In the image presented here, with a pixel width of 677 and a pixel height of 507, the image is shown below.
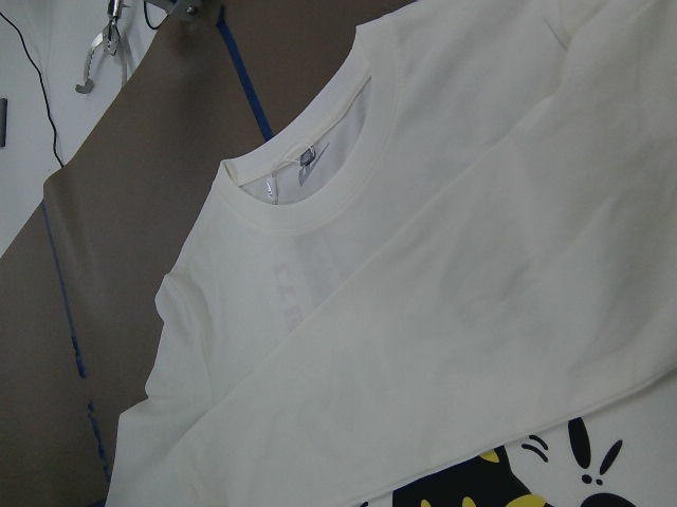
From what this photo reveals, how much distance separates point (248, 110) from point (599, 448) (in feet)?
1.17

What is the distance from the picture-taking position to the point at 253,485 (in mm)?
416

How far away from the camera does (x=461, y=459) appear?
30.3 cm

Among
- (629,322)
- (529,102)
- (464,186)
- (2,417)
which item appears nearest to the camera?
(629,322)

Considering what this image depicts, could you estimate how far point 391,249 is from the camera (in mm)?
335

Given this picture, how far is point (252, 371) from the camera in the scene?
0.42 metres

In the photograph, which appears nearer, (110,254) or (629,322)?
(629,322)

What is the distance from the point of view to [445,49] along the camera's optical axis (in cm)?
31.5

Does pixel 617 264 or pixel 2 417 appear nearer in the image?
pixel 617 264

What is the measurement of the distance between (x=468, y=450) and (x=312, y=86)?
0.28 metres

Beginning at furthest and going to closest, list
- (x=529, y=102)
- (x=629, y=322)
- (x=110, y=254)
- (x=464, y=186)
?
(x=110, y=254) → (x=464, y=186) → (x=529, y=102) → (x=629, y=322)

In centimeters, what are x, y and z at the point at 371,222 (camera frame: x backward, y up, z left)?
(-34.8, 2.1, -2.3)

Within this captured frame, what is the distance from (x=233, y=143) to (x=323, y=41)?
0.398 feet

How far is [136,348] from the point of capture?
0.53 metres

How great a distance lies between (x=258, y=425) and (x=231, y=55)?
0.33 metres

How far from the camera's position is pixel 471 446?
299 millimetres

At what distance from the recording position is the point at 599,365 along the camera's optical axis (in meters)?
0.26

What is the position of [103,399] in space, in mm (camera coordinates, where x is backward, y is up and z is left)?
(-571, -173, 277)

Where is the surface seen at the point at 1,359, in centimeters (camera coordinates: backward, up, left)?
(-75.8, -16.8, 52.6)

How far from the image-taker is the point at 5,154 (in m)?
1.01

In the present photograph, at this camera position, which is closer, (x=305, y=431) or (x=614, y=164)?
(x=614, y=164)

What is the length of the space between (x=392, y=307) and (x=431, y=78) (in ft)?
0.51

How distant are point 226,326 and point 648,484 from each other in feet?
1.07
